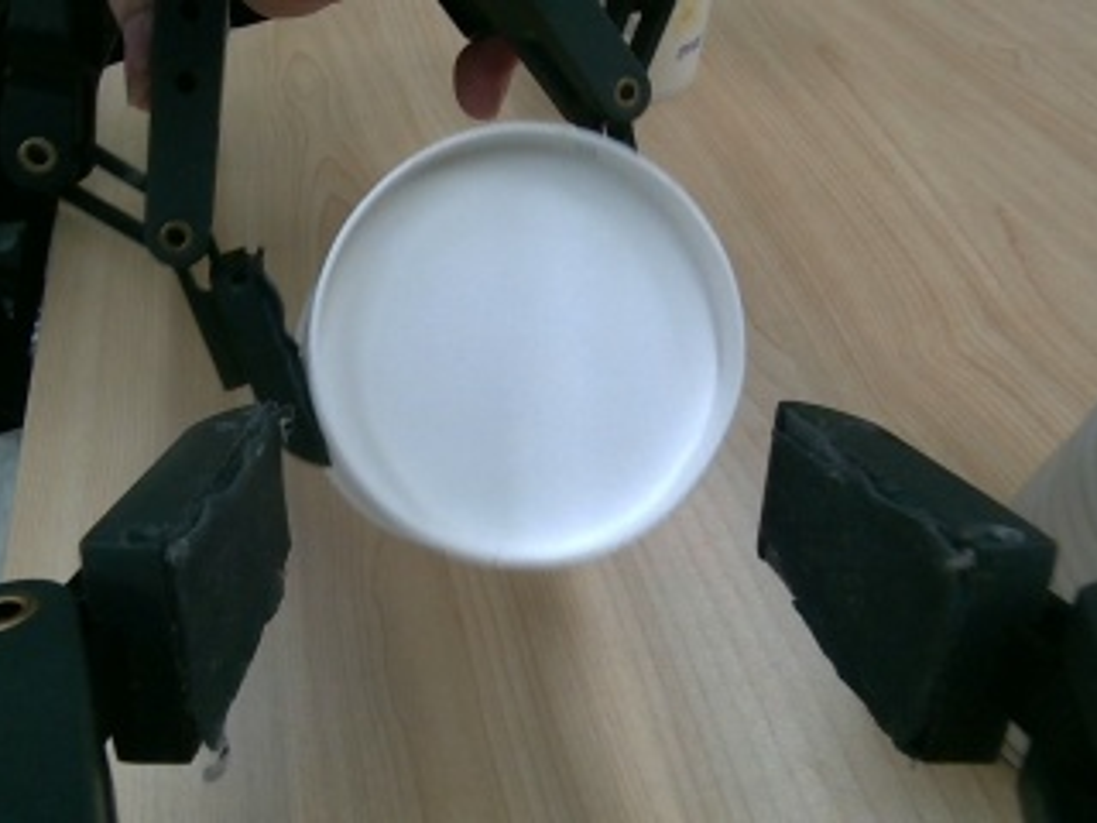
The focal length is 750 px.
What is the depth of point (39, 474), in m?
0.253
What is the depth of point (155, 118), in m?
0.115
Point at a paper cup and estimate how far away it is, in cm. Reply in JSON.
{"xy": [522, 334], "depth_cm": 13.5}
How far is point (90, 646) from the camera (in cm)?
6.5
